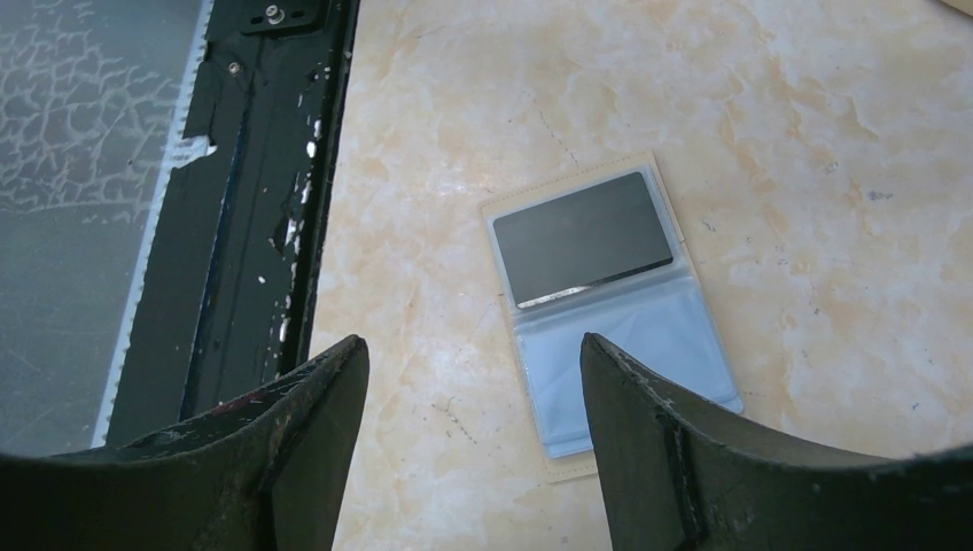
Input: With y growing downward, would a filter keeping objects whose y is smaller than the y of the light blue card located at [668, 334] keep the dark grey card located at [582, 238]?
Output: yes
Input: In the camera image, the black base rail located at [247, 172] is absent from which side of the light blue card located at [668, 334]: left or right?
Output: right
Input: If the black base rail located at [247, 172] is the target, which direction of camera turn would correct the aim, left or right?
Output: left
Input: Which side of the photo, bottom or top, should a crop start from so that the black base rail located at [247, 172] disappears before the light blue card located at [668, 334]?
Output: top
